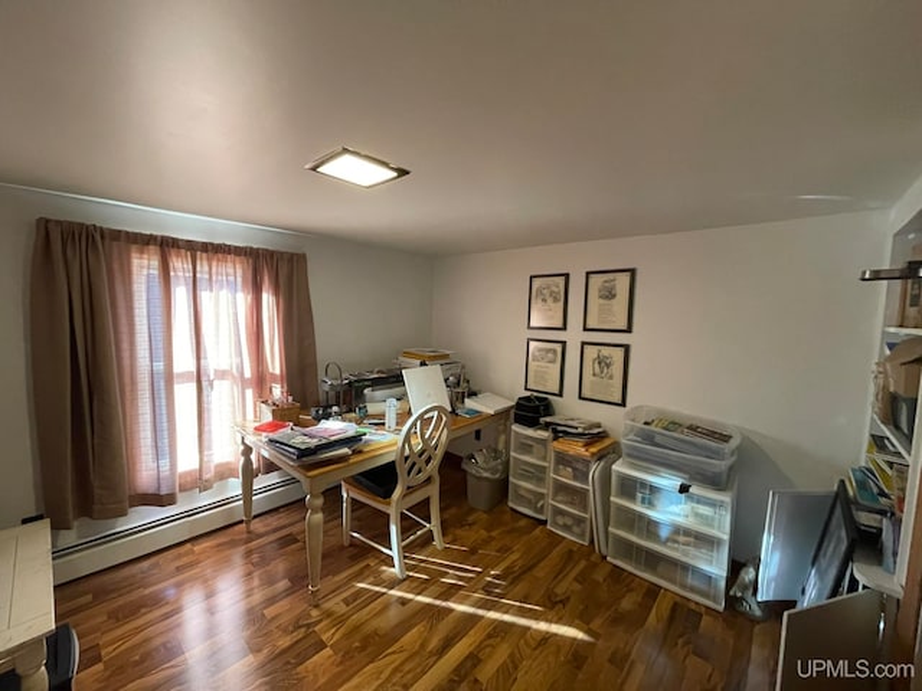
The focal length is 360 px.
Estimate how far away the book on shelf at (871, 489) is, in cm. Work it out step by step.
Opposite edges: (851, 467), (884, 513)
Actual size ≈ 23.2 cm
Size in pixels = sqrt((884 - 851)^2 + (513 - 467)^2) = 57 px
Distance = focal length * actual size / size in pixels = 360 * 23.2 / 57 = 146.5 cm
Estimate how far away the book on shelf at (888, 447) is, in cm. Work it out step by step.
Opposite edges: (866, 448), (906, 460)
Actual size ≈ 18.4 cm
Size in pixels = sqrt((906 - 866)^2 + (460 - 448)^2) = 42 px
Distance = focal length * actual size / size in pixels = 360 * 18.4 / 42 = 157.7 cm
